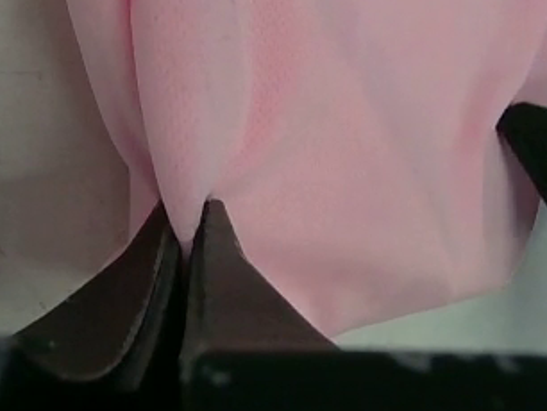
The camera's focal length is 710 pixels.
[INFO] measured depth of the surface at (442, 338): 321 millimetres
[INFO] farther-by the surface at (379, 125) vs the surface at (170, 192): 86 millimetres
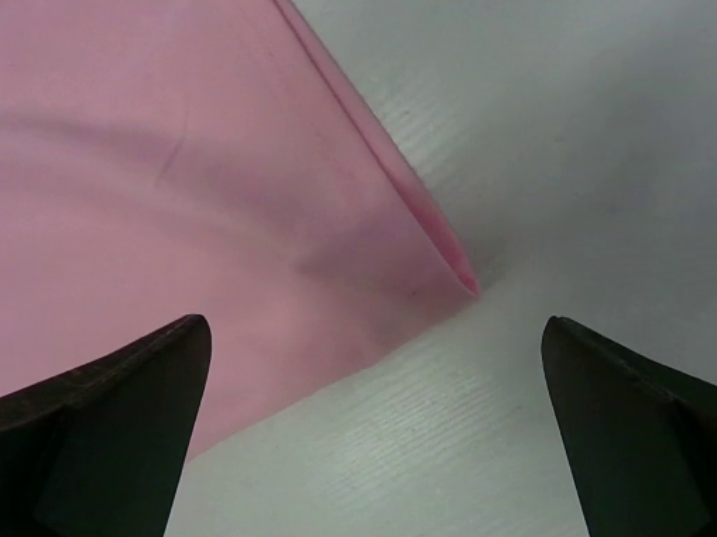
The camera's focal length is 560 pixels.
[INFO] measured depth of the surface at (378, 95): 184 millimetres
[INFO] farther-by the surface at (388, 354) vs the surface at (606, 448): 94 millimetres
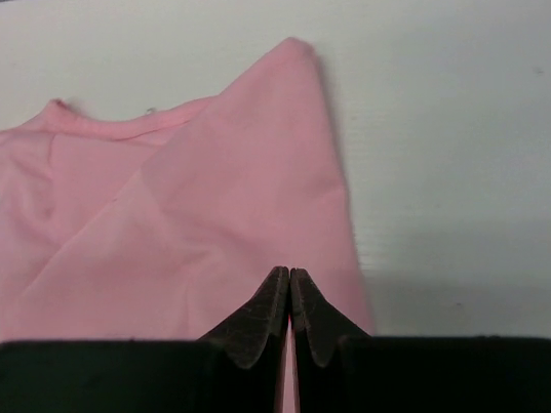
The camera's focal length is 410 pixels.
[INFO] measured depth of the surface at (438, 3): 221 millimetres
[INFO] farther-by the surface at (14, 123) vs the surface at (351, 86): 63 millimetres
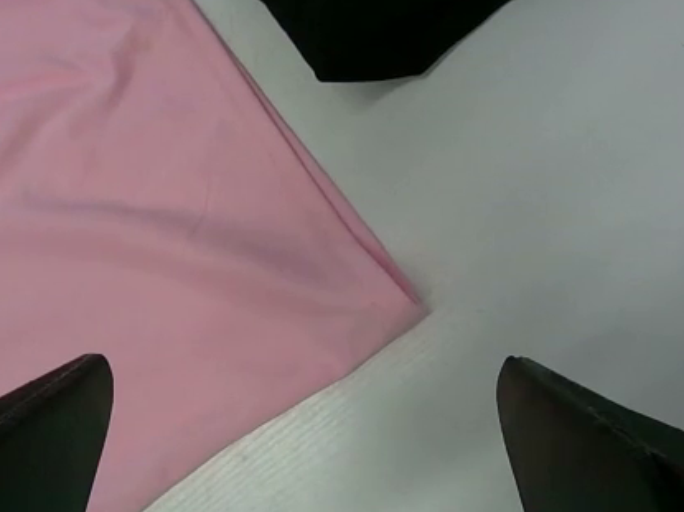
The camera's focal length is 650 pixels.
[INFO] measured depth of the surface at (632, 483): 87 millimetres
